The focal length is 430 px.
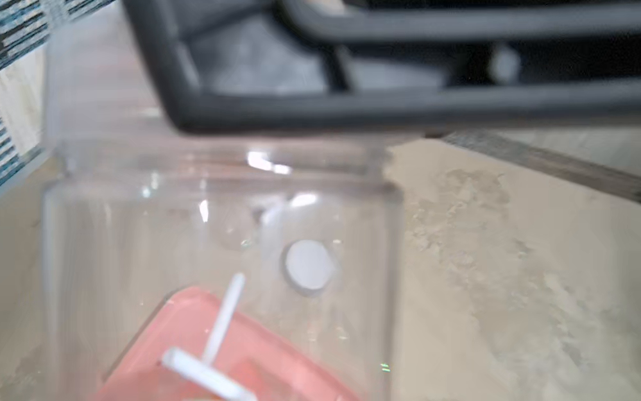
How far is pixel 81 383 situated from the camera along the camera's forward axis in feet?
0.18

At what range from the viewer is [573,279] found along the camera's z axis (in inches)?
19.79

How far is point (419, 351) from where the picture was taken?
1.368 ft

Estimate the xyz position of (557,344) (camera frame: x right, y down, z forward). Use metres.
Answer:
(0.205, 0.122, 0.448)

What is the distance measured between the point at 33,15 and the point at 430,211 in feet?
1.72

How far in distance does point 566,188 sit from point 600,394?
0.25m

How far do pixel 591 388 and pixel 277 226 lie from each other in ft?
1.49

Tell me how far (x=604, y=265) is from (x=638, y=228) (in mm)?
78

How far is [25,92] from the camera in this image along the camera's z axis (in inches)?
19.14

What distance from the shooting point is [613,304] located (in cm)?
48.9

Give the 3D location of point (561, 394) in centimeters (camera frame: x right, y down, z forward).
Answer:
(19.3, 15.3, 41.4)

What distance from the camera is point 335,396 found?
6.2 cm

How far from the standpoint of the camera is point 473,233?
52.7 centimetres

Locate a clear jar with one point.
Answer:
[219, 304]

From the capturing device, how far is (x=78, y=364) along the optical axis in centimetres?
5.5
